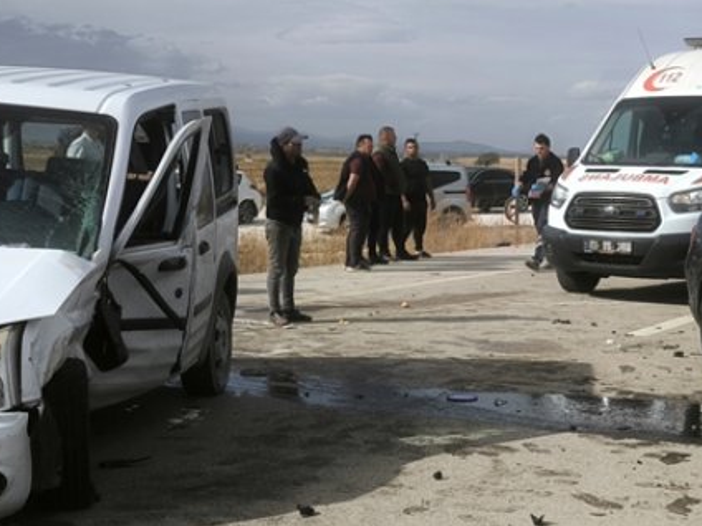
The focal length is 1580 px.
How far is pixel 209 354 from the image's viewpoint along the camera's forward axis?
31.5 feet

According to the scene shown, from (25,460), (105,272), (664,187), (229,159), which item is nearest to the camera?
(25,460)

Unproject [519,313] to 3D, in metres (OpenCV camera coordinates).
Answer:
(1.63, 0.49, 15.25)

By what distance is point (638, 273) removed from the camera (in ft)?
51.7

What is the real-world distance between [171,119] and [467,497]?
2.96 m

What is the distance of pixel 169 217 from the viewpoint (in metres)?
8.44

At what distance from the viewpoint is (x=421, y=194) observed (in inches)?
1011

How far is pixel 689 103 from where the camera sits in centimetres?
1649

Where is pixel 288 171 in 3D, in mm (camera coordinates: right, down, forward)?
(-554, -833, 14484)

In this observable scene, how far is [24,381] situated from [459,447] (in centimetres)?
282

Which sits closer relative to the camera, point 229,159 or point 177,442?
point 177,442

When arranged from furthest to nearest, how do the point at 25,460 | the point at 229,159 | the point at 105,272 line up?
the point at 229,159
the point at 105,272
the point at 25,460

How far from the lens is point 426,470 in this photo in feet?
25.3

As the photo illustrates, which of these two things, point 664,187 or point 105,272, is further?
point 664,187

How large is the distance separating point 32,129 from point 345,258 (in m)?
16.4

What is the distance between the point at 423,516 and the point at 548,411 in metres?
2.91

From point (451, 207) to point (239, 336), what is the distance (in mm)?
29480

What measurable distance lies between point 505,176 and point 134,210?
41377 mm

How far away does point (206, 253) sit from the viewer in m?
9.22

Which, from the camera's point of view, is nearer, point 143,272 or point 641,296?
point 143,272

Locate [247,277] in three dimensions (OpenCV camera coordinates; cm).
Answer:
(-135, 19, 2104)

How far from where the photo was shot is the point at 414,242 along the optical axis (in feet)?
86.1

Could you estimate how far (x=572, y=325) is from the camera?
46.4 ft
